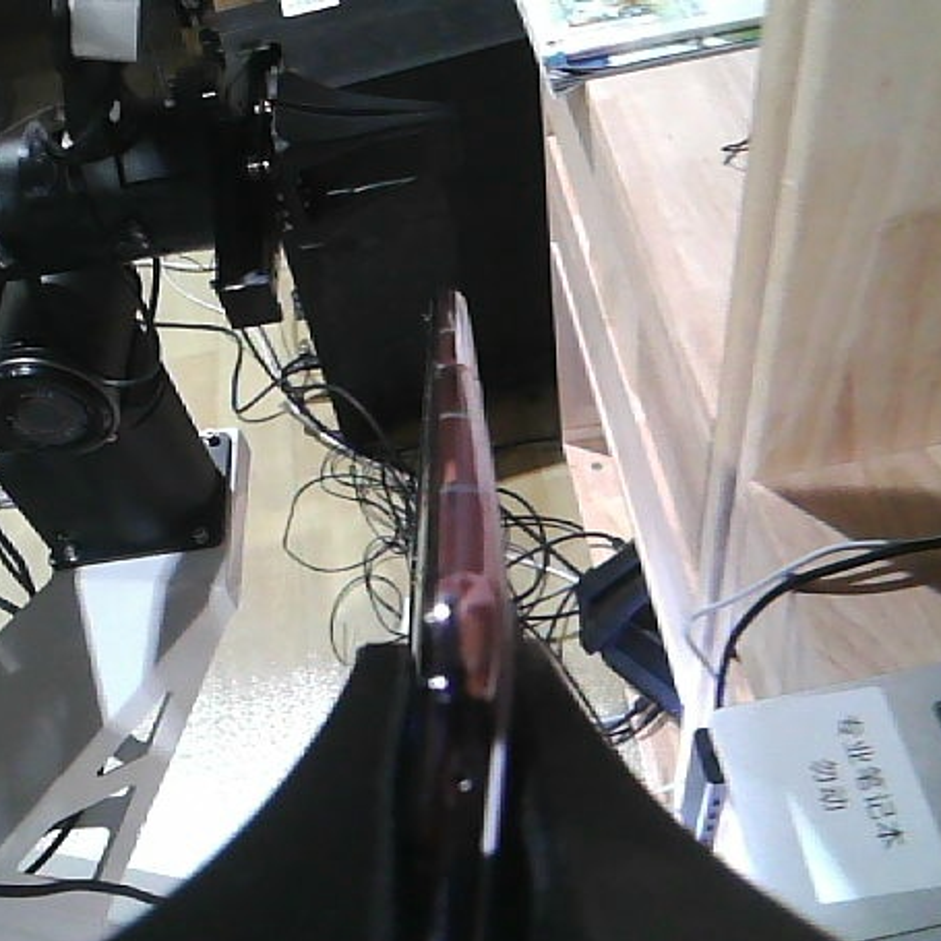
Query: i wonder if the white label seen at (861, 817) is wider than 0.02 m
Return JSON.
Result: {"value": true}
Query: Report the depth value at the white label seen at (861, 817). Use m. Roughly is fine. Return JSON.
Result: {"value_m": 0.40}
